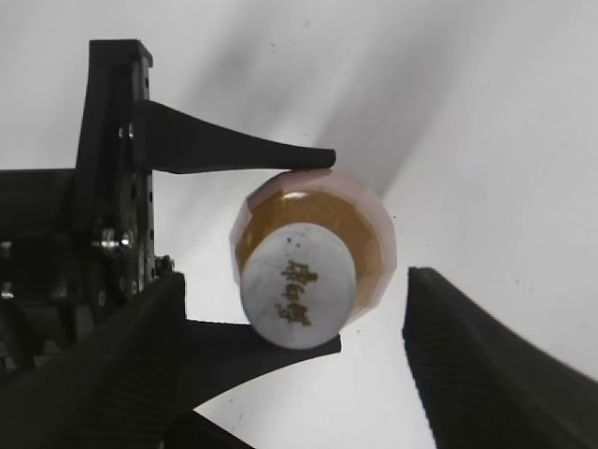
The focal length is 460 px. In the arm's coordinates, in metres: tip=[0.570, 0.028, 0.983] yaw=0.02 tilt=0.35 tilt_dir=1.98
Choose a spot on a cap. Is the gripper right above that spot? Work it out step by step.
Cap: pixel (299, 288)
Spot straight below the gripper: (297, 303)
Error right in the picture ~ 0.001 m
Error up in the picture ~ 0.006 m
Picture right, in the arm's axes = (cos(yaw), sin(yaw)) = (cos(0.02), sin(0.02)) = (1.000, 0.020)
Picture up, in the arm's axes = (-sin(yaw), cos(yaw)) = (-0.020, 1.000)
Move = error right * picture right + error up * picture up = 0.001 * (1.000, 0.020) + 0.006 * (-0.020, 1.000) = (0.001, 0.006) m
Target = tip + move = (0.570, 0.028) + (0.001, 0.006) = (0.571, 0.034) m
Distance to move = sqrt(0.001**2 + 0.006**2) = 0.006 m
Lined up (within 0.02 m)? 0.006 < 0.02, so yes
